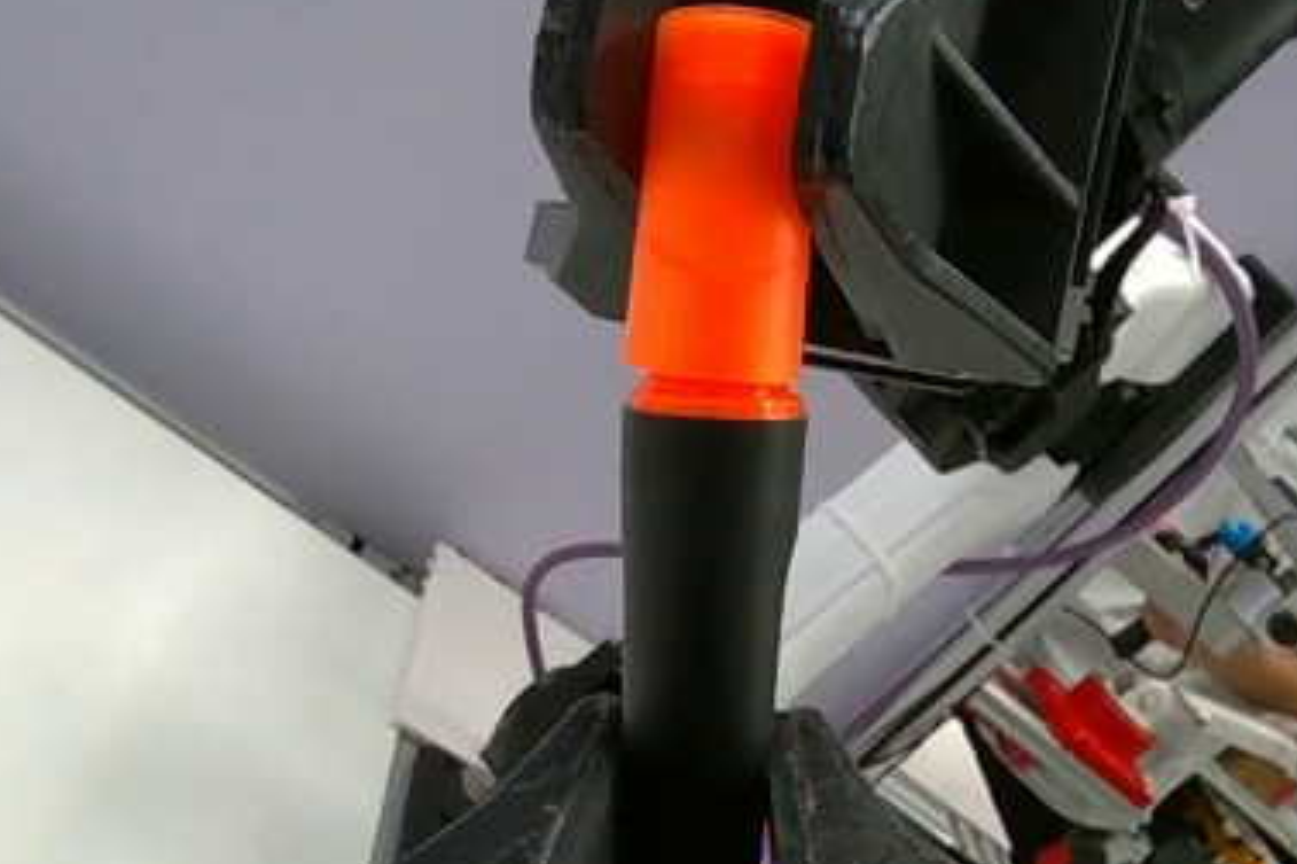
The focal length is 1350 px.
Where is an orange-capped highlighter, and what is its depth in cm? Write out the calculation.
Pixel: (724, 239)
Edges: (624, 589), (782, 595)
Apparent size = sqrt((782 - 624)^2 + (595 - 589)^2) = 158 px
Physical size ≈ 1.4 cm
Distance from the camera = focal length * physical size / apparent size = 1350 * 1.4 / 158 = 12.0 cm
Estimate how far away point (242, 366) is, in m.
0.758
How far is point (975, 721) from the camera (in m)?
1.501
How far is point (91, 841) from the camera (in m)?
0.475
